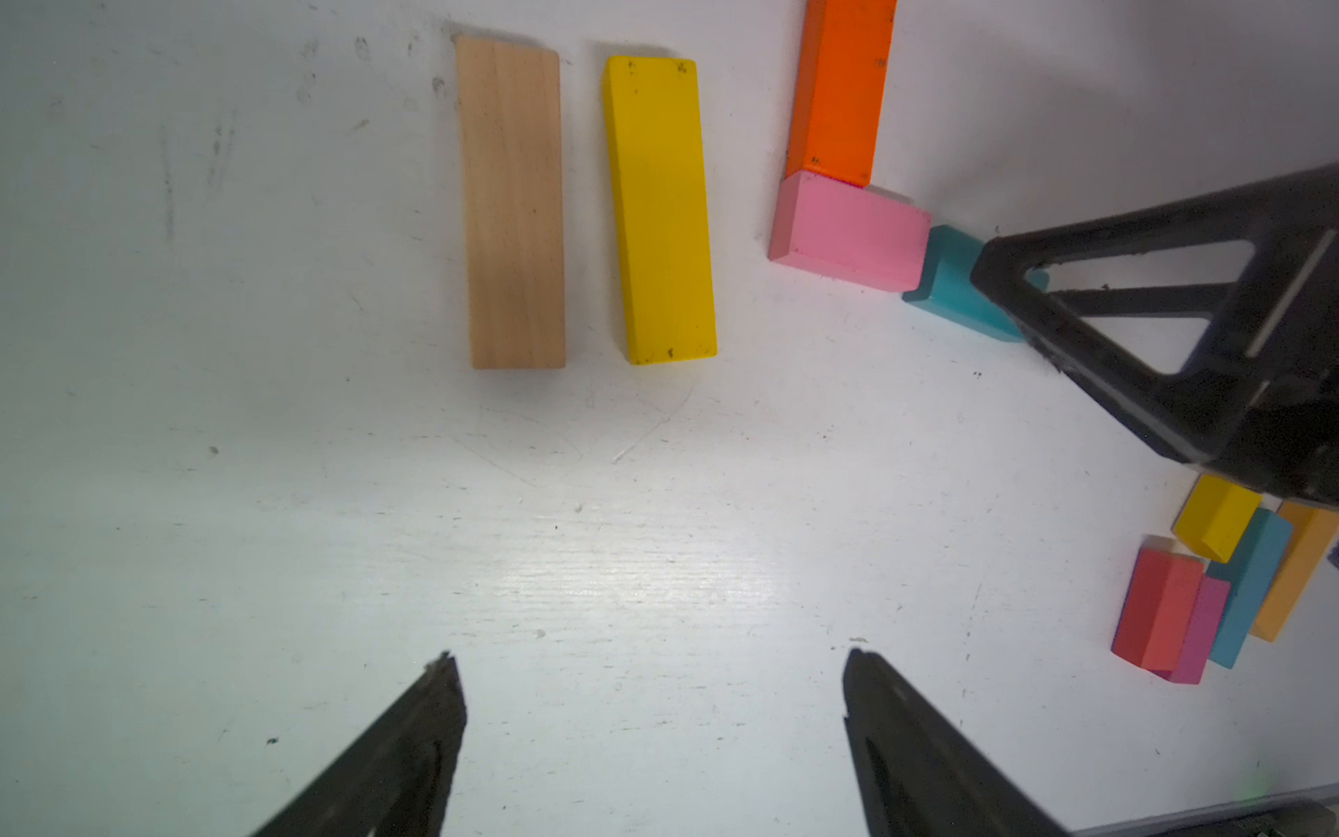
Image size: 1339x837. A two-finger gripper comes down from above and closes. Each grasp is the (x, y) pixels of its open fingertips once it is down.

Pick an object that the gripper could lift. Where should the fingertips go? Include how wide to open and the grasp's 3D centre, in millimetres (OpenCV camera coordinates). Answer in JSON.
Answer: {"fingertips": [[589, 255], [728, 239]], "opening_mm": 50, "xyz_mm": [-1, -54, 162]}

